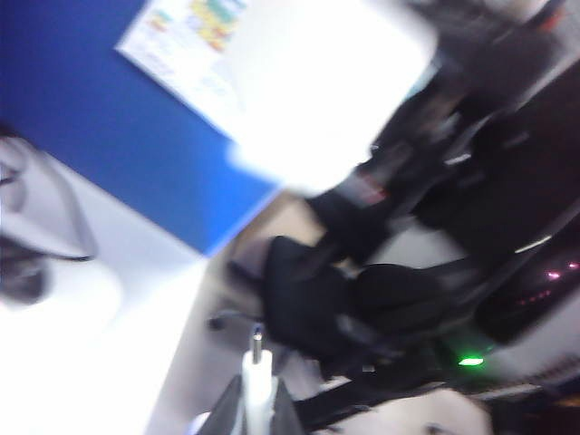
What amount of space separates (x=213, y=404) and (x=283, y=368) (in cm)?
33.1

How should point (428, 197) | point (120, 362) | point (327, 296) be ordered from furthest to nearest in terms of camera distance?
point (327, 296) → point (120, 362) → point (428, 197)

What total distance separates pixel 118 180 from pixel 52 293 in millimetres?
265

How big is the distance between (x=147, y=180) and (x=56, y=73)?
8.03 inches

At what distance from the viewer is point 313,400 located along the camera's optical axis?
0.535 meters

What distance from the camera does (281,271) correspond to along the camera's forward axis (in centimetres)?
149.7

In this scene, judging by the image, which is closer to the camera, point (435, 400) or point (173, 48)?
point (173, 48)

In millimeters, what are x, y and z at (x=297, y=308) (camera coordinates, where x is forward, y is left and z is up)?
(1415, 0, -310)

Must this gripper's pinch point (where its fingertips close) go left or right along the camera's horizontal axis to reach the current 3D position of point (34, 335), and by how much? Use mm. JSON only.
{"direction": "left", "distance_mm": 282}

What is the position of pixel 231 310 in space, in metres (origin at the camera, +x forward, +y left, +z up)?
(1.753, 0.282, -0.391)

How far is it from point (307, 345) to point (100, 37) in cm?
107.5

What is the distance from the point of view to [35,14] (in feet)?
1.867

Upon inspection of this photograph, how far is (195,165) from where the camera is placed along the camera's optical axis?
2.253 ft

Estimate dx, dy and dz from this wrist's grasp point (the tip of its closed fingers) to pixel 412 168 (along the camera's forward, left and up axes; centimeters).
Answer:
(8.6, -6.0, 6.0)

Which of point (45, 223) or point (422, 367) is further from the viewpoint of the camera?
point (45, 223)

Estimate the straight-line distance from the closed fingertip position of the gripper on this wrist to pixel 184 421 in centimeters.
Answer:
148.1

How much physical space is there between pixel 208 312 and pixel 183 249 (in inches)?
40.39

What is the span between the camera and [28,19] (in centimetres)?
57.3

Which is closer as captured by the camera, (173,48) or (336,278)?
(173,48)

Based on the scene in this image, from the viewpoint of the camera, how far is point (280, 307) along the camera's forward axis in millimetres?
1369

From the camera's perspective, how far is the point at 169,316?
2.195 feet

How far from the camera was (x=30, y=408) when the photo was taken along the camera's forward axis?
1.359 feet

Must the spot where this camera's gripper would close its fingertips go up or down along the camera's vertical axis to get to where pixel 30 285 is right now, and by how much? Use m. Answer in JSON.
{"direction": "down", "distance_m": 0.037}

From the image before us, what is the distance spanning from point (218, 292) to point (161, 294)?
1.189 m

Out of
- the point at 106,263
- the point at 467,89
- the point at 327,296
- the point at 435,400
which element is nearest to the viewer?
the point at 467,89

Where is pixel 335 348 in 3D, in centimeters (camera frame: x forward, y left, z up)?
(142.1, -13.1, -44.8)

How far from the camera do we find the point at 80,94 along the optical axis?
63.0 cm
